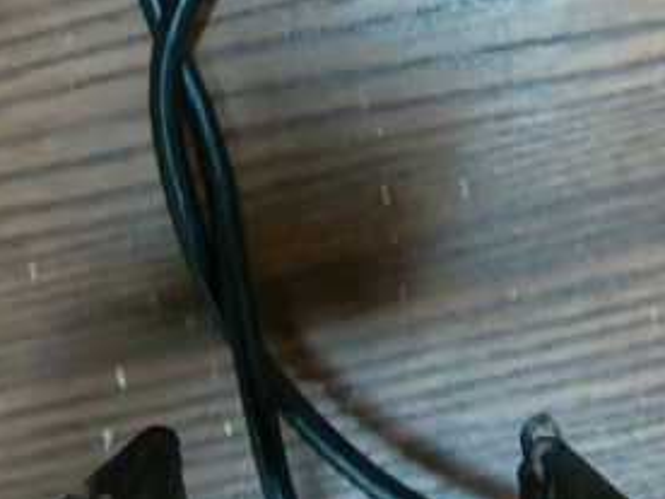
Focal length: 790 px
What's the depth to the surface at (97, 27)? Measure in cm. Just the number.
12.4
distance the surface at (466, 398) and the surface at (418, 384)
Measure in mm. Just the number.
9
